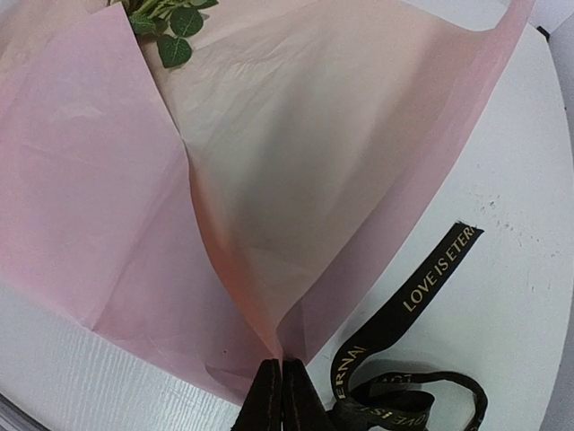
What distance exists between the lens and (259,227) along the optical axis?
19.6cm

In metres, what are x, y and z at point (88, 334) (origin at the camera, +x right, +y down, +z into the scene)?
(-0.129, 0.080, 0.170)

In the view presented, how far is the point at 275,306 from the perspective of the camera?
0.185 meters

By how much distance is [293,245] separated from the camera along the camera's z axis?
195 mm

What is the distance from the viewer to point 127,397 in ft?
0.538

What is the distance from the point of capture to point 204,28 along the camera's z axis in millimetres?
224

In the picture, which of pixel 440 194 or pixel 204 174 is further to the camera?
pixel 440 194

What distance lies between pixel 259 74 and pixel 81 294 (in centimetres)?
20.4

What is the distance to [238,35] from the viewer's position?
0.228 meters

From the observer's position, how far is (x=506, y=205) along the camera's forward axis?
0.771 ft

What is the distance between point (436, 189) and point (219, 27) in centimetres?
22.6

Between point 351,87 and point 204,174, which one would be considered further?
point 351,87

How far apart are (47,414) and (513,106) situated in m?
0.531

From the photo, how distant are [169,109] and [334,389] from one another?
0.218 m

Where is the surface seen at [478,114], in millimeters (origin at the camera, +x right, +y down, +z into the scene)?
(199, -102, 255)

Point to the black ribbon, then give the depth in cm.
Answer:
(430, 278), 20.9 cm

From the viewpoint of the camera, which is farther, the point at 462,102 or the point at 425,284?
the point at 462,102

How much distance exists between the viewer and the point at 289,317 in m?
0.184
